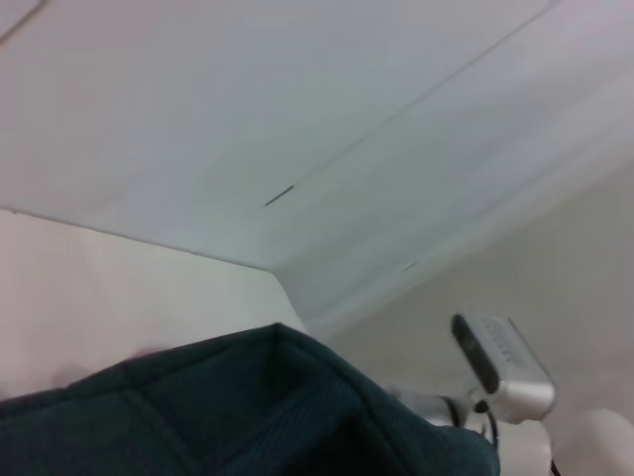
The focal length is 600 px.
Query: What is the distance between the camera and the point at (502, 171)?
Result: 1.007m
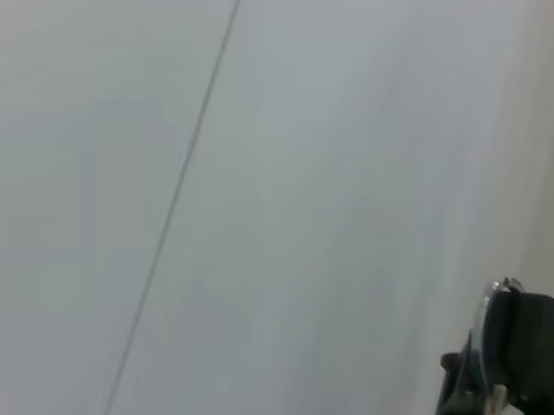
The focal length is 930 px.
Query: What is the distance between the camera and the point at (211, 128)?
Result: 0.713m
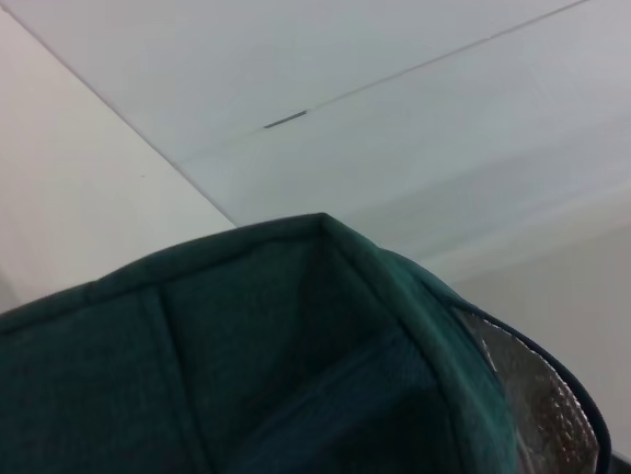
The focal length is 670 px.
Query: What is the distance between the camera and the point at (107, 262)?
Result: 0.451m
